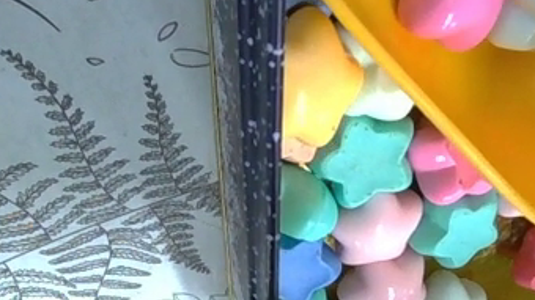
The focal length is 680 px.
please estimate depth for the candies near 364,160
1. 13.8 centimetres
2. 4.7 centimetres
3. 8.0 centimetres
1. 13.8 centimetres
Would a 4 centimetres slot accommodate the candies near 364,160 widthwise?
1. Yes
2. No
1. Yes
